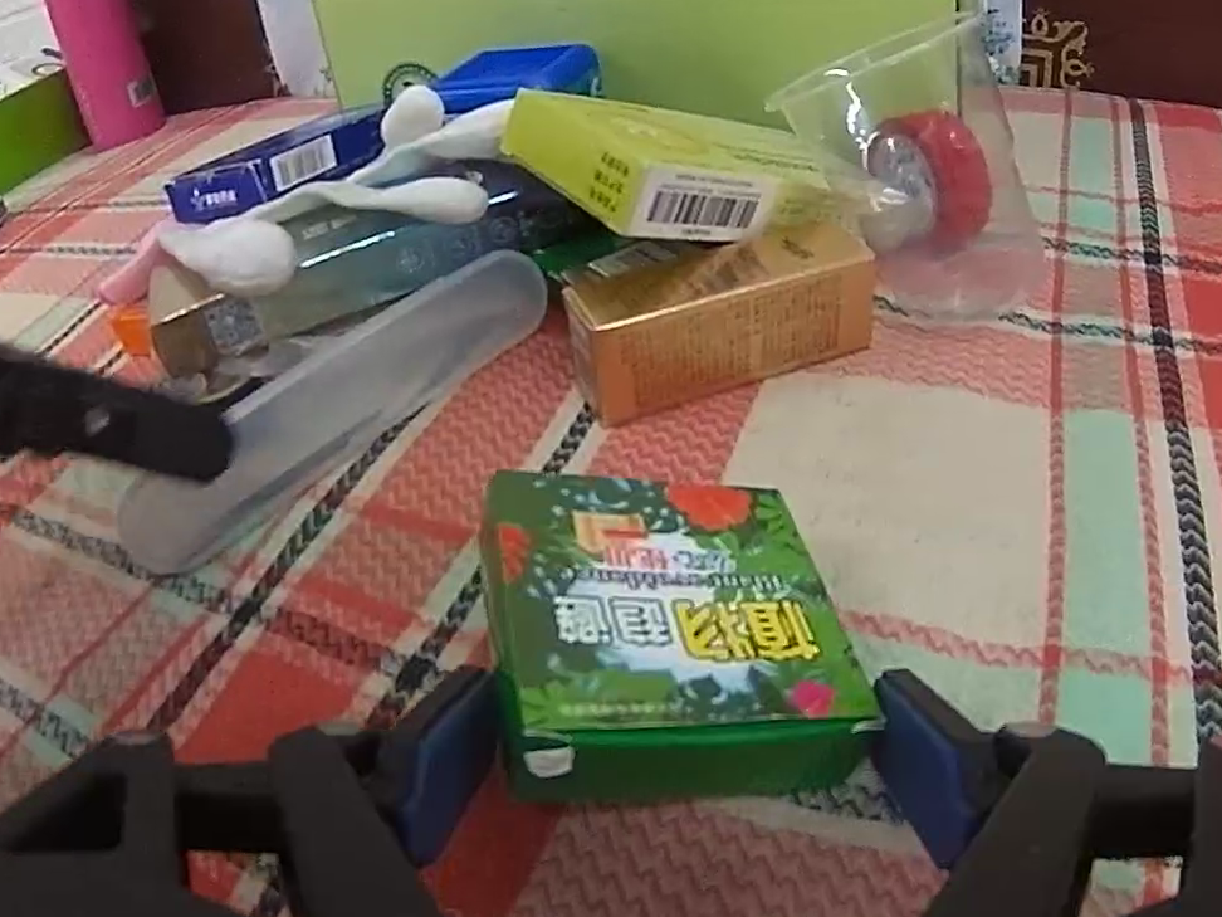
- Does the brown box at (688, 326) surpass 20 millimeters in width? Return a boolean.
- true
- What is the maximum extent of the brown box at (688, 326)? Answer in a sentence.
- The estimate for the length of the brown box at (688, 326) is 83 millimeters.
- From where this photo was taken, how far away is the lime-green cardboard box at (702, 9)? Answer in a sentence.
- In camera coordinates, the lime-green cardboard box at (702, 9) has a depth of 317 millimeters.
